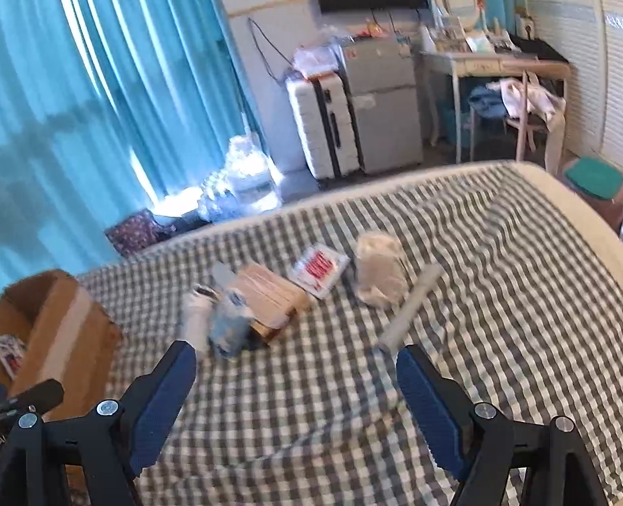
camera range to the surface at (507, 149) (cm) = 165
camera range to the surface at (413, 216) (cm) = 41
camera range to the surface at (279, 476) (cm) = 23
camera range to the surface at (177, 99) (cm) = 169
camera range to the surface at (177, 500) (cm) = 21
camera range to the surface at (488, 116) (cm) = 125
